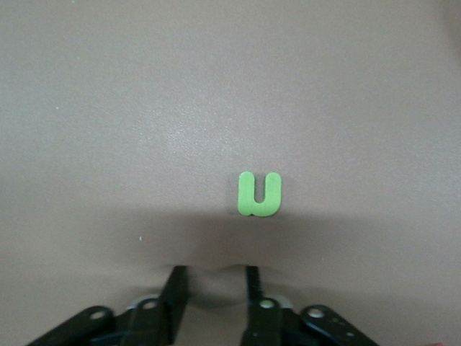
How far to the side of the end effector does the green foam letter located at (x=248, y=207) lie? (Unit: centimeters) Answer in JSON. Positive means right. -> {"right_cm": 1.9}
